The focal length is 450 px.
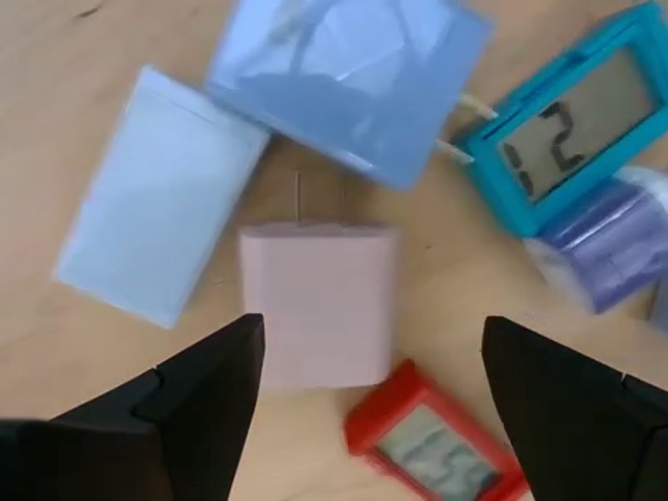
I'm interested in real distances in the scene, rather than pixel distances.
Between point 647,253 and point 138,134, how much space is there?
5.87 inches

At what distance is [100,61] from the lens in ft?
0.415

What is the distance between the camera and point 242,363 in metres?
0.088

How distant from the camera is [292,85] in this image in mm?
107

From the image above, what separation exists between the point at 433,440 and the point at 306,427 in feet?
0.152

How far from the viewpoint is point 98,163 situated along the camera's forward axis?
13.3 cm

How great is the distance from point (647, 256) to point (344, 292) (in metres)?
0.092

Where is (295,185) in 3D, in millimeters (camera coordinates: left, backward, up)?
(12, -142, 20)

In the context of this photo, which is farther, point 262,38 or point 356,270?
point 356,270

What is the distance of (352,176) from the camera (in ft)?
0.472

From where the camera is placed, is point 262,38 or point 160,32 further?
point 160,32

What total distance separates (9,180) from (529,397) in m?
0.149

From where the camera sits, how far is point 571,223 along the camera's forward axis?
138 millimetres

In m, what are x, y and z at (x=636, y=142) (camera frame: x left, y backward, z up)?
(-0.095, -0.142, 0.034)

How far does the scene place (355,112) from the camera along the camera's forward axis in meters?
0.109

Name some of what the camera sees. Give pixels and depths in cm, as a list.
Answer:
- pink block (319, 306): 12.7 cm
- pale blue block (160, 196): 12.1 cm
- teal clock (576, 117): 13.9 cm
- red mini clock (430, 444): 16.3 cm

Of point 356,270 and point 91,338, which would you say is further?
point 91,338

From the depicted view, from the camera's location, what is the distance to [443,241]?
154 millimetres
